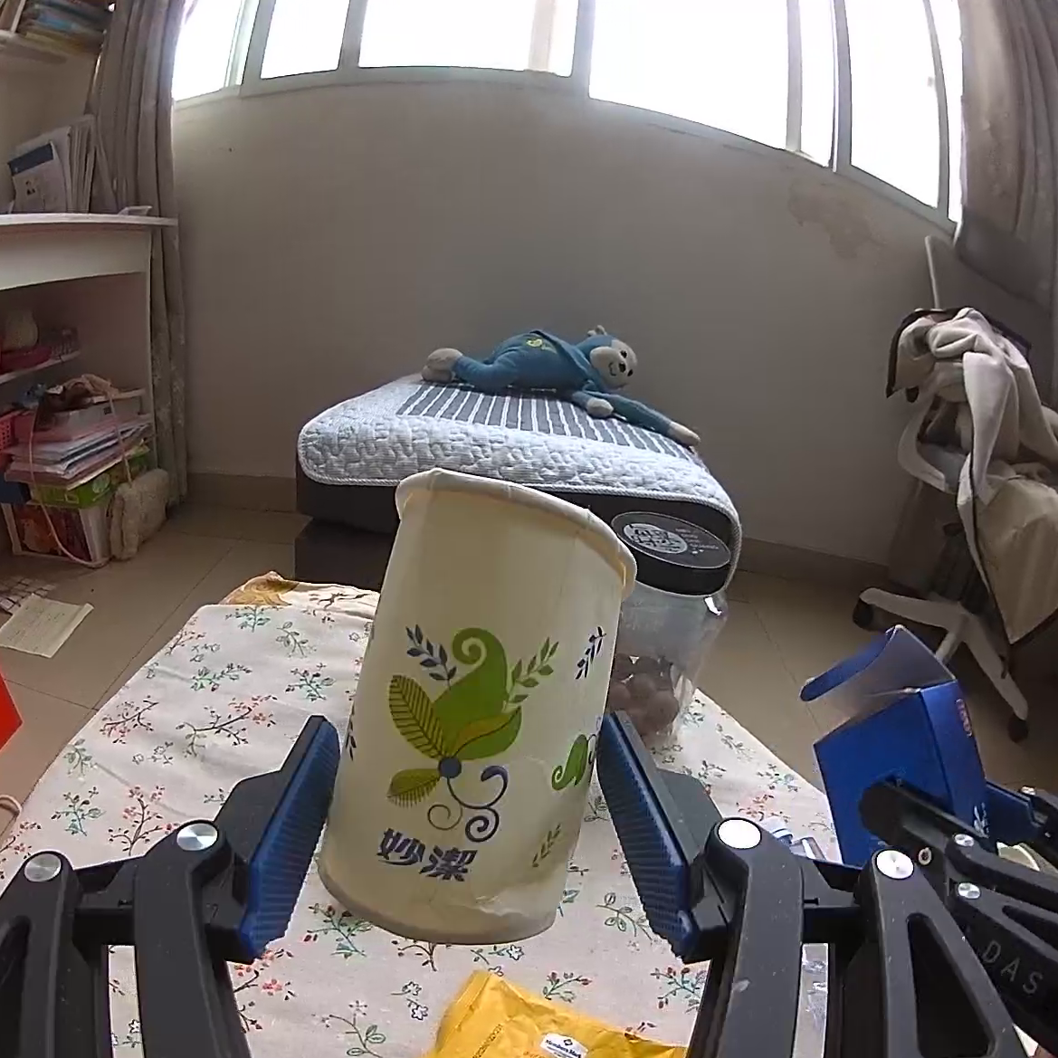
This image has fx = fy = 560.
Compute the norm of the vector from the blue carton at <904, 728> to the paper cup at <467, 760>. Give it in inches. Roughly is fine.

Approx. 6 in.

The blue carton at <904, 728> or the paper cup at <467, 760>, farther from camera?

The blue carton.

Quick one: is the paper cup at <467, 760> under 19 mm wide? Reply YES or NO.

NO.

